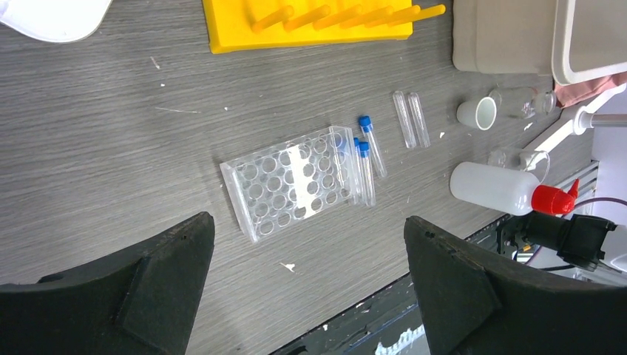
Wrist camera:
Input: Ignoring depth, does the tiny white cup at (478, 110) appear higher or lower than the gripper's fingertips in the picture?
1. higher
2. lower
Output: 1. higher
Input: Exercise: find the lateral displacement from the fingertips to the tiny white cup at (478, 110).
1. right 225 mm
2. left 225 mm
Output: 1. right 225 mm
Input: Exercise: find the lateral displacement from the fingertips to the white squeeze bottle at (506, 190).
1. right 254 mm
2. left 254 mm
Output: 1. right 254 mm
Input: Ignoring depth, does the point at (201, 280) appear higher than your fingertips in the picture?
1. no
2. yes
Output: 1. no
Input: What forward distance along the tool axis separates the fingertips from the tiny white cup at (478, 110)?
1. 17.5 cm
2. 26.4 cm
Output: 2. 26.4 cm
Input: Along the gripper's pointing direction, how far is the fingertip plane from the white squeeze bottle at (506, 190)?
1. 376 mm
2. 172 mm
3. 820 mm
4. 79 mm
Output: 2. 172 mm
